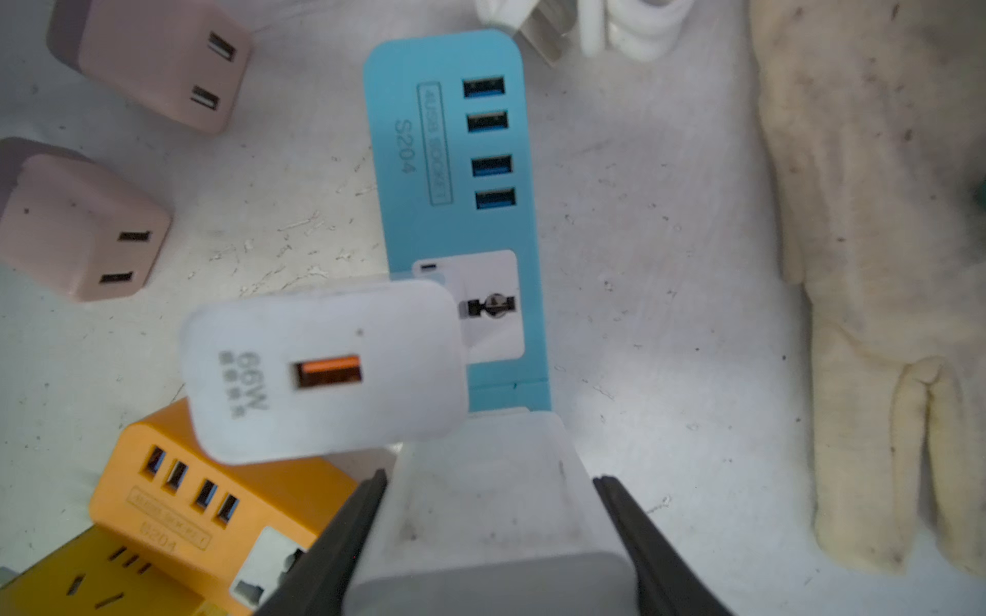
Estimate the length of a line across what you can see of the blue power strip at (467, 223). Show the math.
Real span ≈ 4.9 cm
Edges: (384, 231), (536, 218)
Apparent span = √((536 - 384)² + (231 - 218)²) = 153 px
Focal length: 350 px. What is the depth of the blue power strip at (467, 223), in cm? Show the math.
Depth = focal length · real span / apparent span = 350 · 4.9 / 153 = 11.2 cm
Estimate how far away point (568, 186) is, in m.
0.138
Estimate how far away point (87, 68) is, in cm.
11.7
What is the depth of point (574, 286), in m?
0.143
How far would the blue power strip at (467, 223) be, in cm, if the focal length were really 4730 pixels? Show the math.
Depth = focal length · real span / apparent span = 4730 · 4.9 / 153 = 151.5 cm
